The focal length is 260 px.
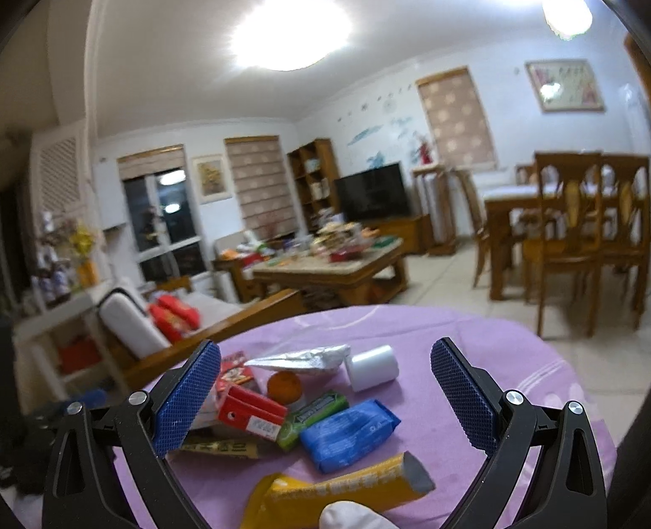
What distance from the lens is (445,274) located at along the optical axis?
8.052ft

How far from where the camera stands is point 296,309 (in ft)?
3.849

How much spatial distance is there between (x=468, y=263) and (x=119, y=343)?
301.5 centimetres

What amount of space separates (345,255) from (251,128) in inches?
133.70

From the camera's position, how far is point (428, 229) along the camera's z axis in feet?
10.594

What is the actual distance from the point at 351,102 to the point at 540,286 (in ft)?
12.841

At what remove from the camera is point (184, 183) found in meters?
3.347

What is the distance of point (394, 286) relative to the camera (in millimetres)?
2270

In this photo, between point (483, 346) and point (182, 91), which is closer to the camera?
point (483, 346)

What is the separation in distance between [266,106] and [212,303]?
11.085ft

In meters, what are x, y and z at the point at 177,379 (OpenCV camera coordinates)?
(-0.051, 0.039, 0.073)

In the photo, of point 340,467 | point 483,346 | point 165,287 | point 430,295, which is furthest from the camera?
point 165,287

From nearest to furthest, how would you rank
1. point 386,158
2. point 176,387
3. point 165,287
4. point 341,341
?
point 176,387 → point 341,341 → point 165,287 → point 386,158

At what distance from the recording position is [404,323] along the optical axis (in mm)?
360

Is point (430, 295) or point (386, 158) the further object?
point (386, 158)

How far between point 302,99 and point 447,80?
92.92 inches

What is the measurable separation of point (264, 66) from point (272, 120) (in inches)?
76.82

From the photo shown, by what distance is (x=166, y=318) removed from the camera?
107.8 centimetres

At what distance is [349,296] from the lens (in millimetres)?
1876

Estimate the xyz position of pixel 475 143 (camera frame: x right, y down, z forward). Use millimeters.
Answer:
(1961, -1598, 2744)

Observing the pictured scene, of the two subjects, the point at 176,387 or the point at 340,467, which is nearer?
the point at 176,387

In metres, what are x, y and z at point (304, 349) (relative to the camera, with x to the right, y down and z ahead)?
(-0.030, 0.123, 0.365)

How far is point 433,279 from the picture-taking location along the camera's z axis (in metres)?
2.442
